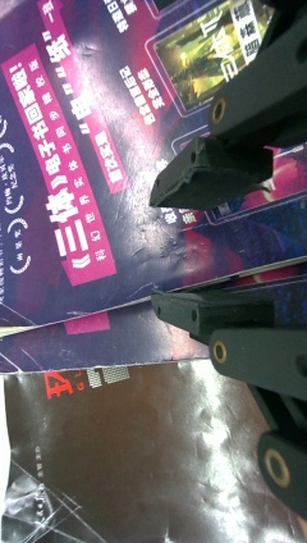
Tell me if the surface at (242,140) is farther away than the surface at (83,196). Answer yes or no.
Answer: No.
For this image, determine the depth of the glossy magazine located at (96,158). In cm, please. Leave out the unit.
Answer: 12.2
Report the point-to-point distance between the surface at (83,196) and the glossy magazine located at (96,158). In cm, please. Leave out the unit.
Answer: 1.8
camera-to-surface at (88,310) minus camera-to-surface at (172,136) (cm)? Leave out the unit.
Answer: 2.2
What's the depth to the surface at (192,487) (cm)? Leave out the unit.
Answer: 10.6
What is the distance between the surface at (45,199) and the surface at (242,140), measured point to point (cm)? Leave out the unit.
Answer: 10.0
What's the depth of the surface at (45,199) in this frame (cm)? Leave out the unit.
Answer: 13.4
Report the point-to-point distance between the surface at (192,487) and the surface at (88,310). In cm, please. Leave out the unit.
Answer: 8.1
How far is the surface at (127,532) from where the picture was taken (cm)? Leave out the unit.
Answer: 11.2
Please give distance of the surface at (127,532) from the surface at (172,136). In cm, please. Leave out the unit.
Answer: 15.7
